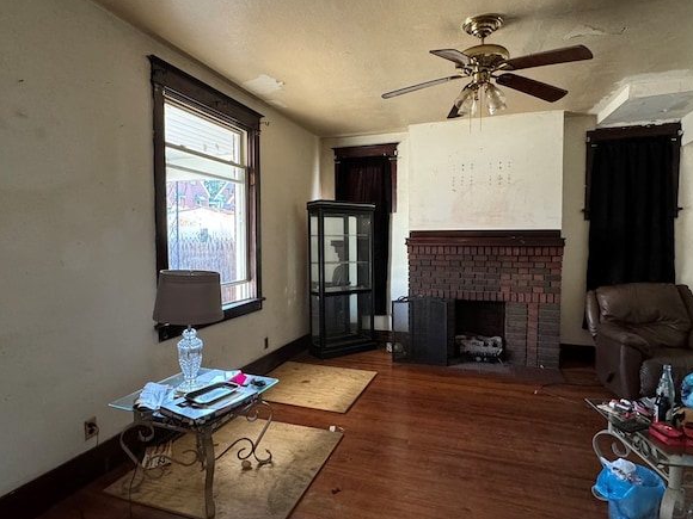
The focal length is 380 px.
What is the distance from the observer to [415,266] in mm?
4527

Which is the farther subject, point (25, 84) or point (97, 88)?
point (97, 88)

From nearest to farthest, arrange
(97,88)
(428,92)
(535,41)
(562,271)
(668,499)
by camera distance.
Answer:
(668,499) → (97,88) → (535,41) → (428,92) → (562,271)

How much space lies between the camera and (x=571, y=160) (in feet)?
14.0

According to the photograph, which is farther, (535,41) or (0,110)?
(535,41)

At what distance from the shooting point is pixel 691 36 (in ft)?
8.19

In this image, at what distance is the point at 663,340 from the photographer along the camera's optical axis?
3309 mm

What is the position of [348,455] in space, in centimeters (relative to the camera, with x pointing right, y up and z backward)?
(1, -123, -241)

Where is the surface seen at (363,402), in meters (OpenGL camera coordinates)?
(0.14, -1.19, -3.19)

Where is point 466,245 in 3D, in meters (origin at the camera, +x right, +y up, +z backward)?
(1.34, 0.16, -4.29)

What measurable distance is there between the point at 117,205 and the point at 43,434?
4.19 ft

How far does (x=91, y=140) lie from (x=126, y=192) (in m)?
0.34

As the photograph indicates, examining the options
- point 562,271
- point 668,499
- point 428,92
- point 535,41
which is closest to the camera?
point 668,499

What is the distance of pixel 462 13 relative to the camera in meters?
2.22

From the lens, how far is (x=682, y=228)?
3.99m

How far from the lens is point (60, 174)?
6.51 ft

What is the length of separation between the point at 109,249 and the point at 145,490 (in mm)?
1356

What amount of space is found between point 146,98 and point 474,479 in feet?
10.1

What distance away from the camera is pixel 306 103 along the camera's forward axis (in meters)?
3.79

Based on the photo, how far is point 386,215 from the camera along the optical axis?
4881 mm

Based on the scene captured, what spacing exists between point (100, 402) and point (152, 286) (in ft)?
2.43

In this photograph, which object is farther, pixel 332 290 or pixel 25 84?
pixel 332 290

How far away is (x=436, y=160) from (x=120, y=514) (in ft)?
13.4
